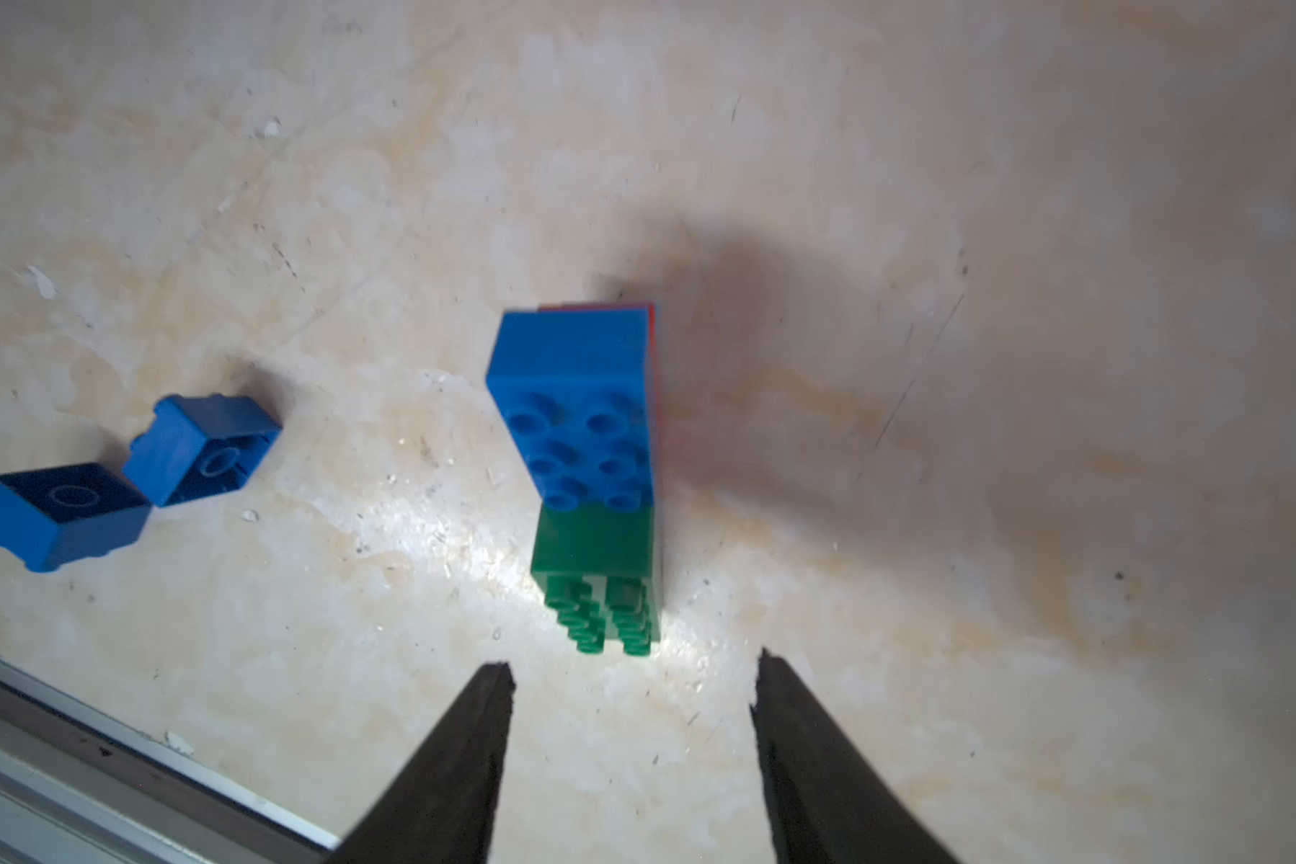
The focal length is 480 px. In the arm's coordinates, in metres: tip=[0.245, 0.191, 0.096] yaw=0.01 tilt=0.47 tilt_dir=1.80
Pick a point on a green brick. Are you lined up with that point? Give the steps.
Green brick: pixel (595, 571)
Where the gripper would land: (645, 619)
Gap right in the image ≈ -0.012 m
Gap up in the image ≈ 0.016 m
Image right, in the arm's axes = (cos(yaw), sin(yaw)) = (cos(0.01), sin(0.01)) = (1.000, 0.010)
Image up, in the arm's axes = (-sin(yaw), cos(yaw)) = (-0.010, 1.000)
Move = gap right × image right + gap up × image up = -0.012 × (1.000, 0.010) + 0.016 × (-0.010, 1.000) = (-0.012, 0.016) m
Goal = tip + move = (0.245, 0.191) + (-0.012, 0.016) = (0.233, 0.207) m
Distance to move = √((-0.012)² + 0.016²) = 0.02000 m
Lined up (within 0.02 m)? 0.02000 ≥ 0.02, so no
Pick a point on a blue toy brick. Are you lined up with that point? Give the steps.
Blue toy brick: pixel (62, 514)
Where the gripper would land: (645, 619)
Gap right in the image ≈ -0.216 m
Gap up in the image ≈ 0.018 m
Image right, in the arm's axes = (cos(yaw), sin(yaw)) = (cos(0.01), sin(0.01)) = (1.000, 0.010)
Image up, in the arm's axes = (-sin(yaw), cos(yaw)) = (-0.010, 1.000)
Move = gap right × image right + gap up × image up = -0.216 × (1.000, 0.010) + 0.018 × (-0.010, 1.000) = (-0.216, 0.016) m
Goal = tip + move = (0.245, 0.191) + (-0.216, 0.016) = (0.029, 0.207) m
Distance to move = √((-0.216)² + 0.016²) = 0.217 m
Lined up (within 0.02 m)? 0.217 ≥ 0.02, so no
